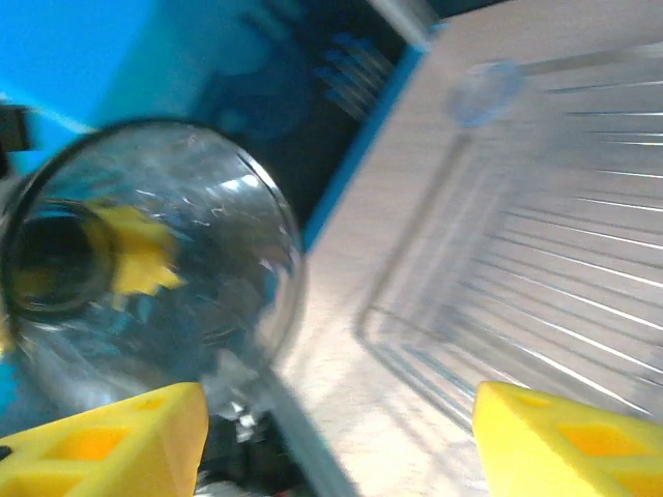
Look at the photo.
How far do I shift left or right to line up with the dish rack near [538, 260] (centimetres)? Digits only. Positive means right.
20.6

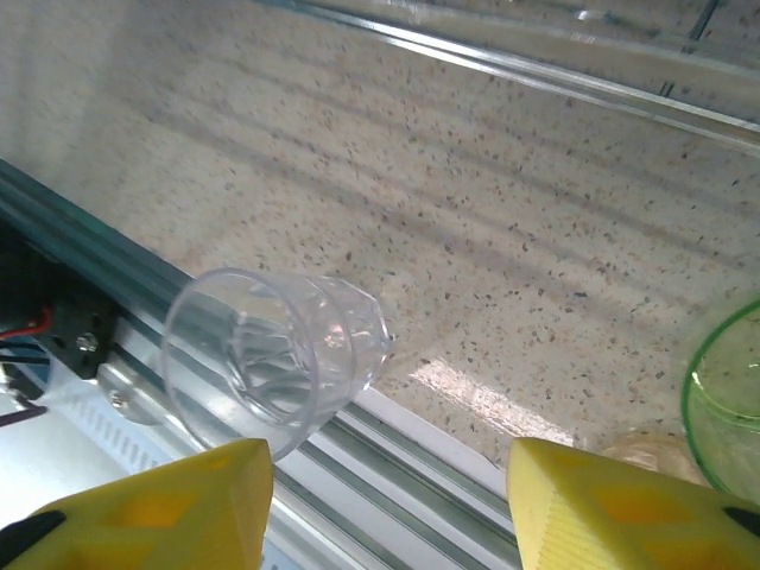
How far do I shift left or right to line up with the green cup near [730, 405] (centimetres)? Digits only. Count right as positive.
14.5

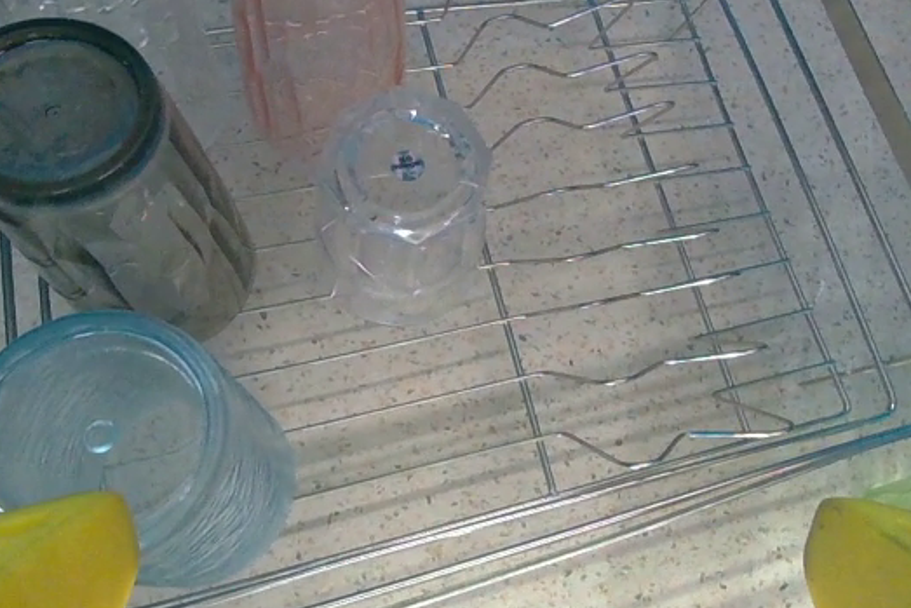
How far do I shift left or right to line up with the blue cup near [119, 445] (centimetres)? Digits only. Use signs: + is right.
-8.7

